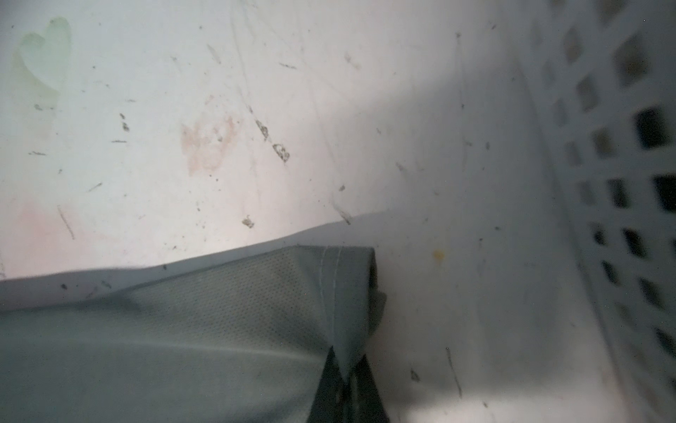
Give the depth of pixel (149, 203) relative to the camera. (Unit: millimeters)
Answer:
113
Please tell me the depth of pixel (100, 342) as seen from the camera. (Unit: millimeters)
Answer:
115
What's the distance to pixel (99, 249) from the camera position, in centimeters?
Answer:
11.8
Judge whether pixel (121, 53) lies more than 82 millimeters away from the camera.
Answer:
Yes
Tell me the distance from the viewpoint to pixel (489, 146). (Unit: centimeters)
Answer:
8.9
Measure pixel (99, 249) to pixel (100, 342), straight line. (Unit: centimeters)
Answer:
4.2
